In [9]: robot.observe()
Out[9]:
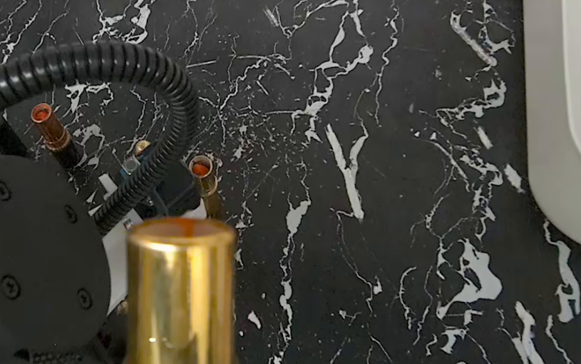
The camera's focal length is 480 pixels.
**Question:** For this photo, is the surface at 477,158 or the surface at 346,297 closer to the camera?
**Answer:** the surface at 346,297

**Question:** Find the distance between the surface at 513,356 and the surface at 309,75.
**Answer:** 0.24 m

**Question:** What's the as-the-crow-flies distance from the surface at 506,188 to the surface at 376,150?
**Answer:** 0.09 m

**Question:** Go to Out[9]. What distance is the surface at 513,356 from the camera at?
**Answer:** 0.35 m

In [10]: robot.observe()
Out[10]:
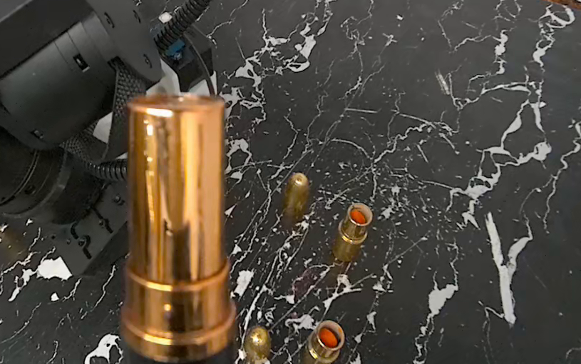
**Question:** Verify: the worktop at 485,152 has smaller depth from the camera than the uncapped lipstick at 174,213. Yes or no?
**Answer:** no

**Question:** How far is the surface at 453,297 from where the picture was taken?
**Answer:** 0.39 m

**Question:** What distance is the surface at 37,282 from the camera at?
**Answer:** 0.35 m

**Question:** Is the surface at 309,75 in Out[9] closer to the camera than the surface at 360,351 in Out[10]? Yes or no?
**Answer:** no

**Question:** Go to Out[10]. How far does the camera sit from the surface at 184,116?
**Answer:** 0.07 m

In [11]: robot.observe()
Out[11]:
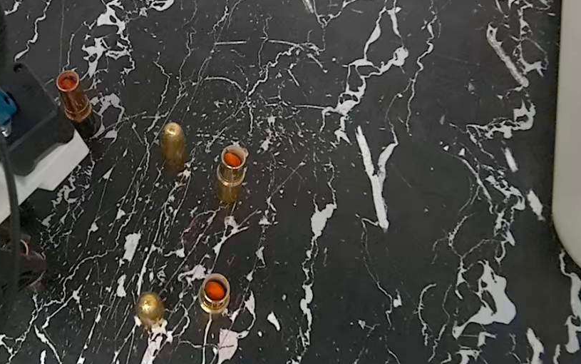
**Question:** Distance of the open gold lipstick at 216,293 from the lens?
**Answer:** 0.29 m

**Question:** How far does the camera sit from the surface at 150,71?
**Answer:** 0.39 m

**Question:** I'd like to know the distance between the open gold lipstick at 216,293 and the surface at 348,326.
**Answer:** 0.11 m

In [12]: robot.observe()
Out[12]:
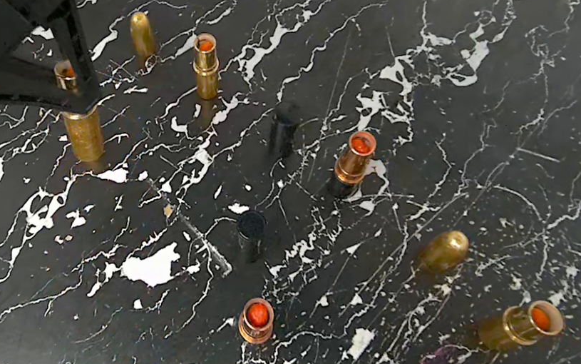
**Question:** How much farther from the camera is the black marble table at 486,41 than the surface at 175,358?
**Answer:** 0.12 m

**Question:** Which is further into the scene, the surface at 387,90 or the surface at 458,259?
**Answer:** the surface at 387,90

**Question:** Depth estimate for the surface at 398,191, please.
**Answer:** 0.38 m

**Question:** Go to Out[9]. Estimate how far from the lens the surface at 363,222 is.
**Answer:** 0.38 m

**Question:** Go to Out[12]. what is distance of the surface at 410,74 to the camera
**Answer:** 0.42 m

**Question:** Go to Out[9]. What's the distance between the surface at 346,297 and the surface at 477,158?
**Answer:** 0.15 m

